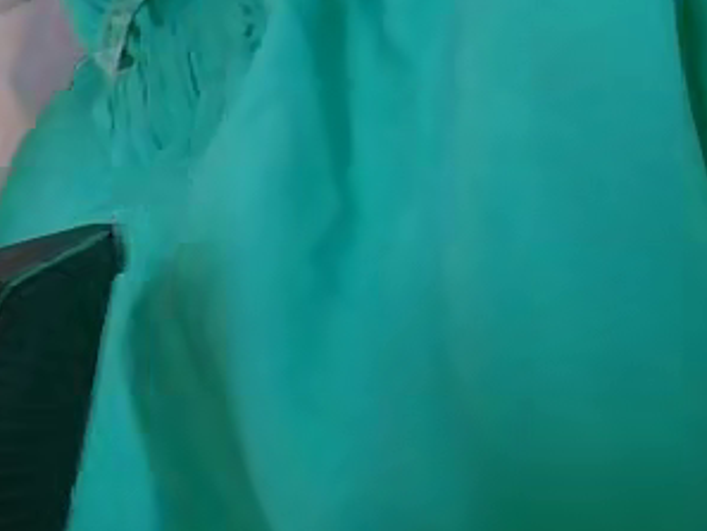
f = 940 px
Q: What is the distance between the camera and the spot at x=598, y=27?
A: 73 millimeters
Q: The spot at x=303, y=367 — depth?
A: 97 millimeters
Q: camera to the spot at x=455, y=232 distance pls
A: 79 millimeters
Q: Let me check the distance from the spot at x=184, y=75 to the spot at x=455, y=232.
A: 88 millimeters
